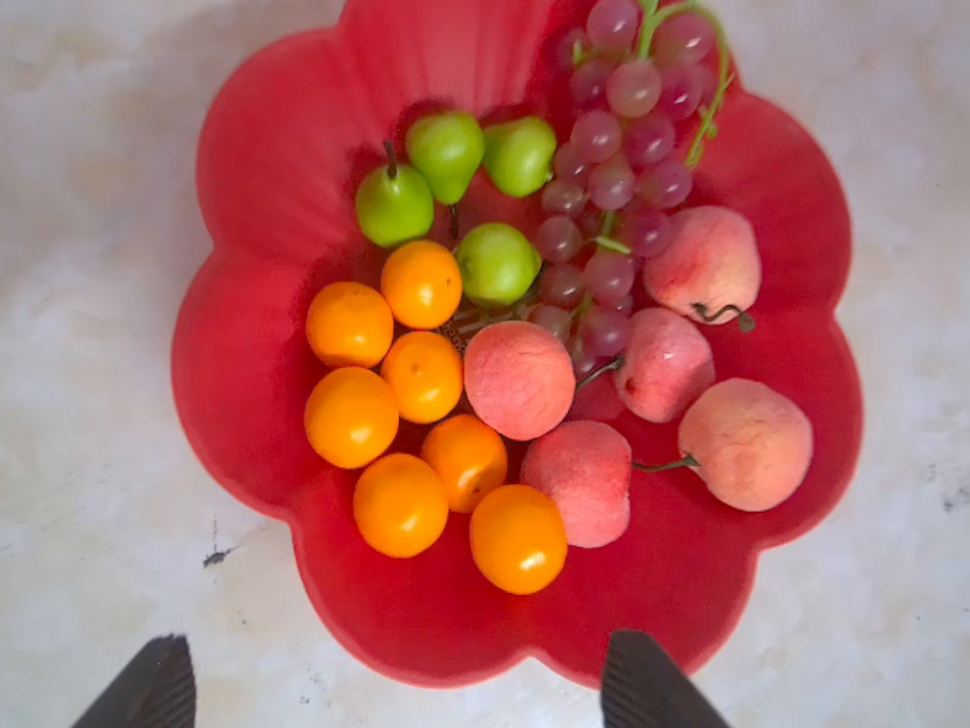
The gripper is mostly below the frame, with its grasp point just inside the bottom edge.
Distance the end effector must still advance to draw level with the red fruit bowl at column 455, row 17? Answer in millimeters. Number only.
=> 218
How far ahead of the fingertips, along the gripper's axis, is the orange at column 462, row 448? Answer in millimeters. Number only.
=> 129
How big is the sideways gap from the hand to the red fruit bowl, and which way? Answer in millimeters.
=> 29 right
Up or down in the image to point at the red fruit bowl?
=> up
Lateral offset direction of the orange at column 462, row 448 relative to the TCP: left or right?
=> right
